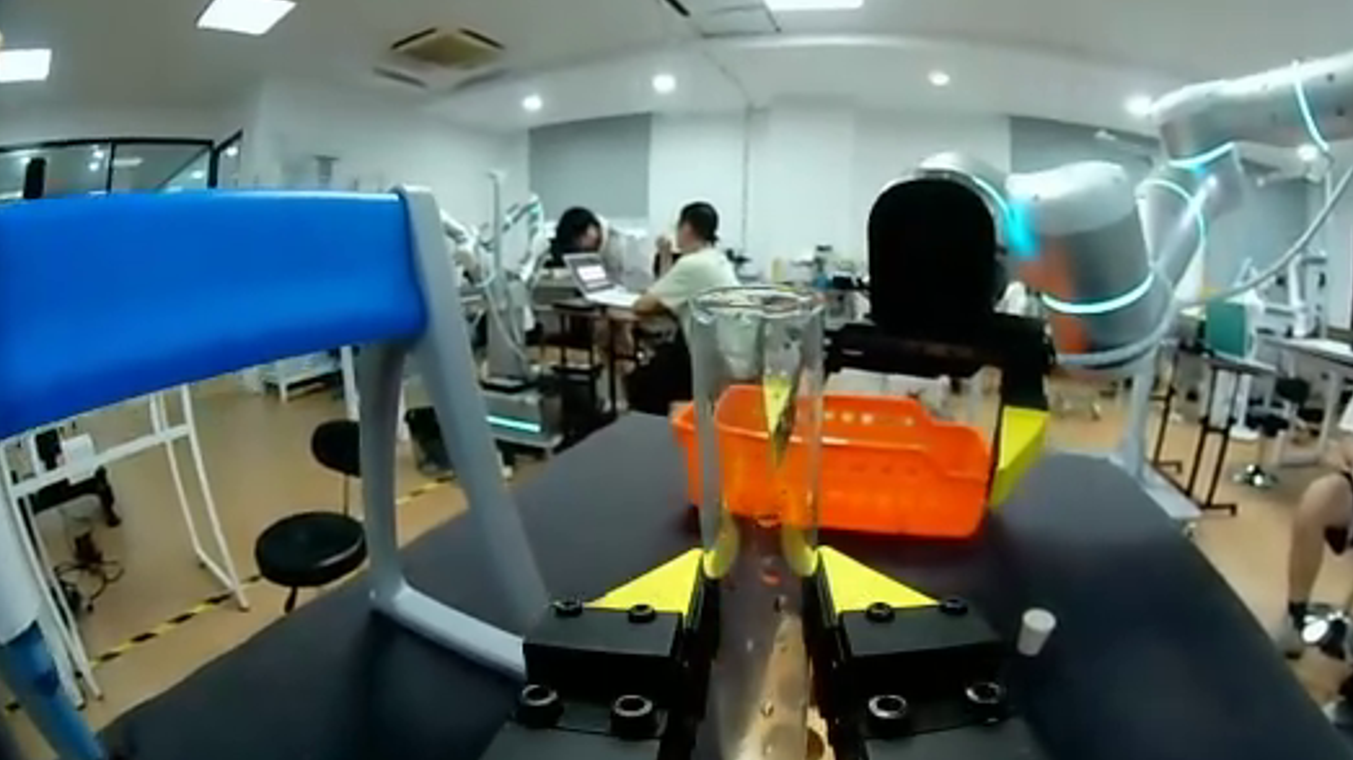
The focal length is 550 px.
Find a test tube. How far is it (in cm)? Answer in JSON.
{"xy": [756, 337], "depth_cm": 8.3}
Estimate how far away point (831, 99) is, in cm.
485.3
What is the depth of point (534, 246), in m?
3.036
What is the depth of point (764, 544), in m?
0.087
